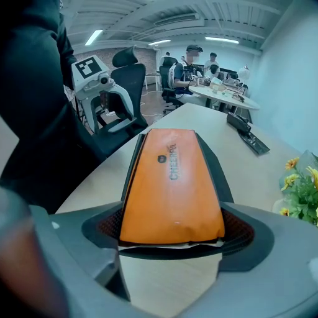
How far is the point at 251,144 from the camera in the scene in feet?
0.883

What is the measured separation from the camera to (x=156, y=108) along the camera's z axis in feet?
8.000

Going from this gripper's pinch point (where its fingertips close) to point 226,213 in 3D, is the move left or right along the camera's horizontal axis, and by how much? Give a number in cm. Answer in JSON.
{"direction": "right", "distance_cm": 5.2}

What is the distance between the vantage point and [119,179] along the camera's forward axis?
9.68 inches

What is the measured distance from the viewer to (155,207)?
0.079 metres

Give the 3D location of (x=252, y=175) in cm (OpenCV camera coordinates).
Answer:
(28.0, 5.4, 19.9)

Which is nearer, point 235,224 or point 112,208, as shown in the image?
point 235,224

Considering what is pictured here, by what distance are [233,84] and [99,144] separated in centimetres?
336.8

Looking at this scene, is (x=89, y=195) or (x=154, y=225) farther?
(x=89, y=195)

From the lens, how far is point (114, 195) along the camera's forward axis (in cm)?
21.8

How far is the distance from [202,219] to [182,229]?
0.019m

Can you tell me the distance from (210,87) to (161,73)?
1058 millimetres

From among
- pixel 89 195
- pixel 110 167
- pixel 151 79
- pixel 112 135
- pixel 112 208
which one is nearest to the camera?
pixel 112 208

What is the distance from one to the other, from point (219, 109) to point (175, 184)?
1331 millimetres

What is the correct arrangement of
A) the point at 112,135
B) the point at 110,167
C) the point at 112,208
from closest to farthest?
the point at 112,208
the point at 110,167
the point at 112,135

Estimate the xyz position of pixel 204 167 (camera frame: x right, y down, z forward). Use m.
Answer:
(0.051, 0.011, 0.099)

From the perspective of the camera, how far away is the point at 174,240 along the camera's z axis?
0.057 metres

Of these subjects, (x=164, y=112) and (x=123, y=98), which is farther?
(x=164, y=112)

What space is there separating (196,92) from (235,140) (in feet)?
2.889

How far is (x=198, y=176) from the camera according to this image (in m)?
0.093

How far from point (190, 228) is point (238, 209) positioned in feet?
0.154

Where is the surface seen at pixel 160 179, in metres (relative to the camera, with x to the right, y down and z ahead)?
(0.001, 0.022, 0.097)

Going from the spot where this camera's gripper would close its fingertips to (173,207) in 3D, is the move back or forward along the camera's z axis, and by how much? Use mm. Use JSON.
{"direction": "back", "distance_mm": 31}

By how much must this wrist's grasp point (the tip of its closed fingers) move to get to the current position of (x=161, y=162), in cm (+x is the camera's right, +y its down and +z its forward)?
(-0.7, -4.6, 0.1)

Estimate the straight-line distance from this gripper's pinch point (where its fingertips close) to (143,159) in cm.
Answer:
5.7

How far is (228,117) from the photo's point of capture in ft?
1.227

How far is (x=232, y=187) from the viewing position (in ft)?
0.633
